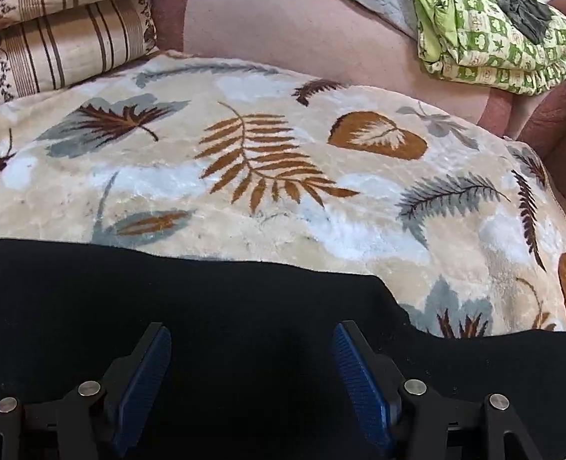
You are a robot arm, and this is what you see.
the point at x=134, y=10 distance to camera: 13.1 inches
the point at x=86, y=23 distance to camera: 11.2 inches
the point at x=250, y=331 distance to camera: 6.2 inches
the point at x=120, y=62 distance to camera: 14.5 inches
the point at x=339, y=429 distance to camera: 5.2 inches
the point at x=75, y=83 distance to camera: 13.0 inches
